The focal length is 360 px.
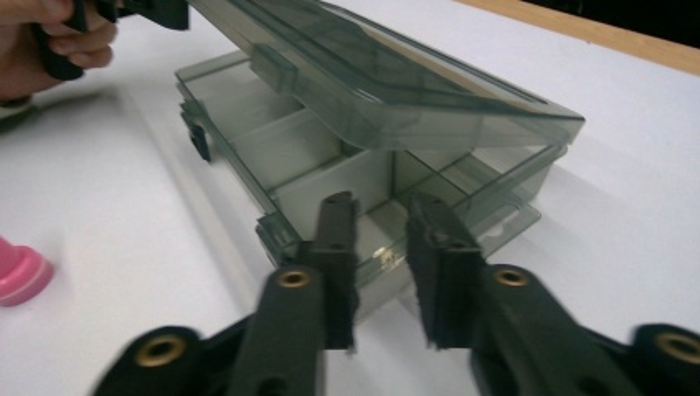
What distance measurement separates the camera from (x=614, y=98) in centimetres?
24.9

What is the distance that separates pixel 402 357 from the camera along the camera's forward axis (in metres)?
0.139

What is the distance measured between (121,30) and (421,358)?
47.1cm

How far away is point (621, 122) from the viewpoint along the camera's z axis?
0.229 meters

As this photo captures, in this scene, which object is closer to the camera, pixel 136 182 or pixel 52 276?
pixel 52 276

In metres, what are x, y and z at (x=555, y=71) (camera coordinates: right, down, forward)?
(0.161, -0.099, 0.279)

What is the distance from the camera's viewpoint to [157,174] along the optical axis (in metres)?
0.228

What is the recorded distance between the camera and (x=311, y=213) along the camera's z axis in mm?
159

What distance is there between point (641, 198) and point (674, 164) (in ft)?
0.131

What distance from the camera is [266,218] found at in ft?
0.447

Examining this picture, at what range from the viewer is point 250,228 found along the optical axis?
0.190m

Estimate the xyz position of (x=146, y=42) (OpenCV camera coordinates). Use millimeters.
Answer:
(-218, -167, 382)

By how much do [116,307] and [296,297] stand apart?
14.5cm

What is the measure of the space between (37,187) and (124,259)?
0.338 ft

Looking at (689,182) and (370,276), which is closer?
(370,276)

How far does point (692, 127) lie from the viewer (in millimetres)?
221

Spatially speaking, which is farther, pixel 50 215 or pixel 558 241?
pixel 50 215
